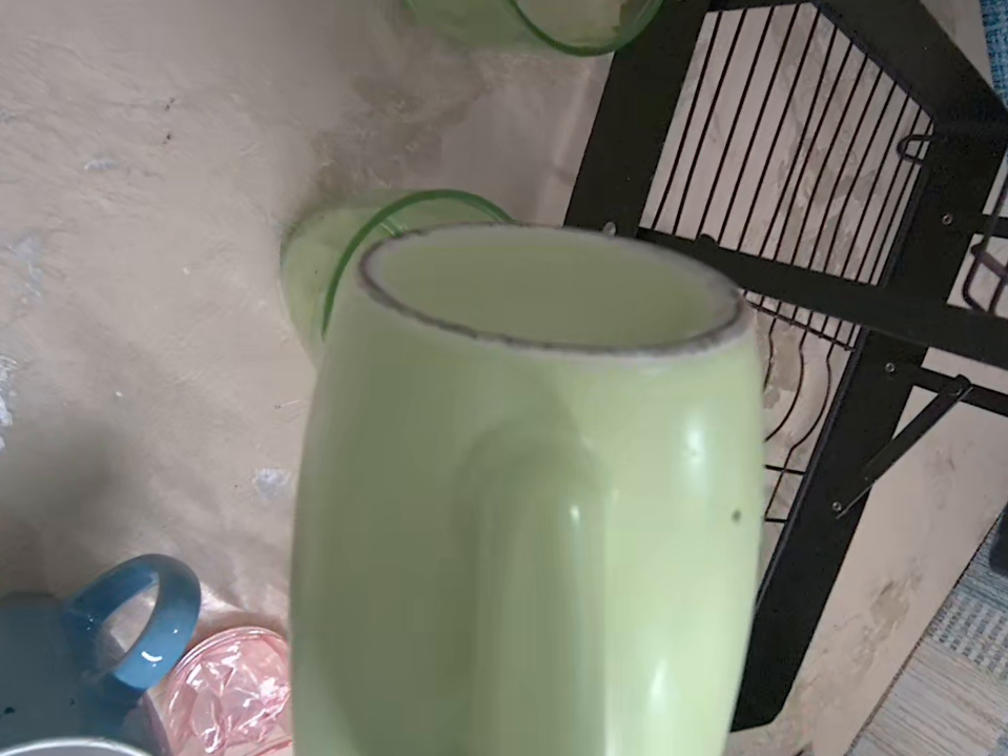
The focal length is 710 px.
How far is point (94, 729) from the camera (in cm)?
20.9
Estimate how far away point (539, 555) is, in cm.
7.0
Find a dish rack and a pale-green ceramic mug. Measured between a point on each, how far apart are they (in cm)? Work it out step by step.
Dish rack: at (804, 150), depth ≈ 43.2 cm
Pale-green ceramic mug: at (523, 575), depth ≈ 7.0 cm
Difference across the image ≈ 24.3 cm
Depth difference = 43.2 − 7.0 = 36.2 cm
Total distance = √(difference across the image² + depth difference²) = √(24.3² + 36.2²) = 43.6 cm
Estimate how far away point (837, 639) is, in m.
0.679
